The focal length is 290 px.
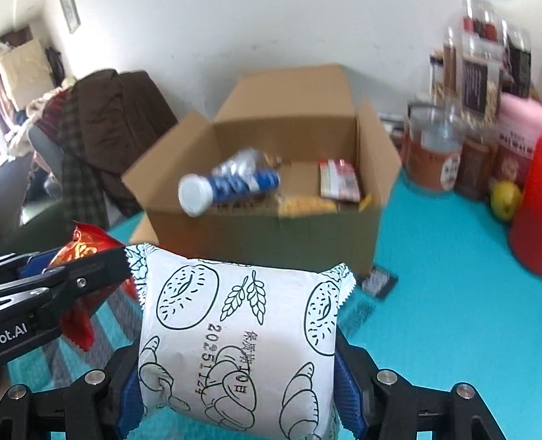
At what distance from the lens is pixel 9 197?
75.4 centimetres

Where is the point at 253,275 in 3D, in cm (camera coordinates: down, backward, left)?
(1.9, -9.8, 0.6)

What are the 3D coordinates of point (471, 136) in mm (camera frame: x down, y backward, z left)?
(-117, -305, -272)

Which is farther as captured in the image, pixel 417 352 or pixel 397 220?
pixel 397 220

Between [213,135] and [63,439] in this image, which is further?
[213,135]

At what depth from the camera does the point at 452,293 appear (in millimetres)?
243

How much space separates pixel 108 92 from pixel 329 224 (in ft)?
2.690

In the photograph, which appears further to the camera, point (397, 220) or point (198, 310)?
point (397, 220)

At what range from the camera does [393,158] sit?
0.222 m

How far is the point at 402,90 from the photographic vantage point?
1.616ft

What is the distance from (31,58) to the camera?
5.458 ft

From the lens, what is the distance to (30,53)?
163.7 centimetres

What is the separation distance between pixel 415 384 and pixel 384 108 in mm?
529

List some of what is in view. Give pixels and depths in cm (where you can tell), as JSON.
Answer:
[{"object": "white-capped tube", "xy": [229, 187], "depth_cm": 26.8}, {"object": "open cardboard box", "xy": [280, 168]}]

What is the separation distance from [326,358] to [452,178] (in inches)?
14.29

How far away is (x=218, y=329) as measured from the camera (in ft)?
0.284

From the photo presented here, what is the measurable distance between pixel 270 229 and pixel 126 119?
0.745m

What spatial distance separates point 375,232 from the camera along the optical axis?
0.792 ft
